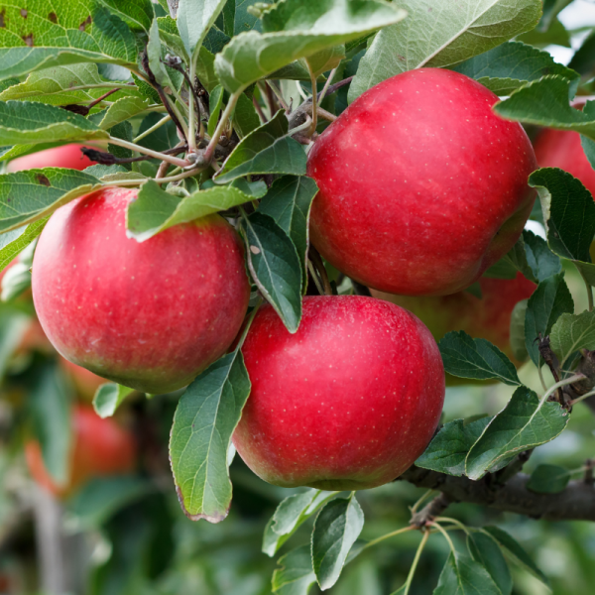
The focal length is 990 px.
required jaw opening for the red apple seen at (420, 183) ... 7.9 cm
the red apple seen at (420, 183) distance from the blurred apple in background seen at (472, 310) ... 12.8 cm
